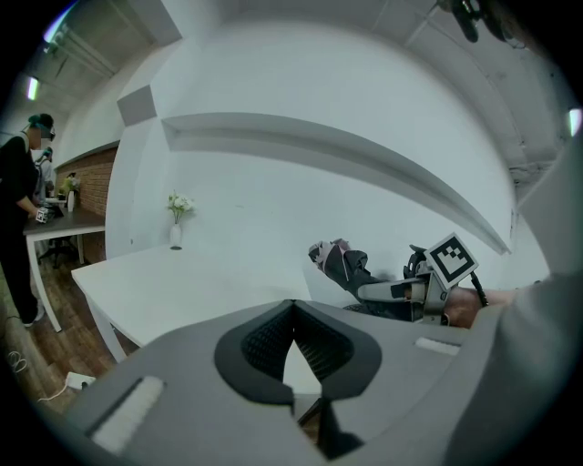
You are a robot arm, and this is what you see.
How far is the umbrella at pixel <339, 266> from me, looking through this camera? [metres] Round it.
0.28 m, roughly.
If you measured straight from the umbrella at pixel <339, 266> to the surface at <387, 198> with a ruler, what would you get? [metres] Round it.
About 0.71 m.
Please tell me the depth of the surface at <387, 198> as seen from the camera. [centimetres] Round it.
72 cm from the camera.
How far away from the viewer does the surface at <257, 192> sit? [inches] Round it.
The depth is 27 in.
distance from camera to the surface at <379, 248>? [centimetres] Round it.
75 cm from the camera.
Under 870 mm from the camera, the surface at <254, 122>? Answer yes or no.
Yes
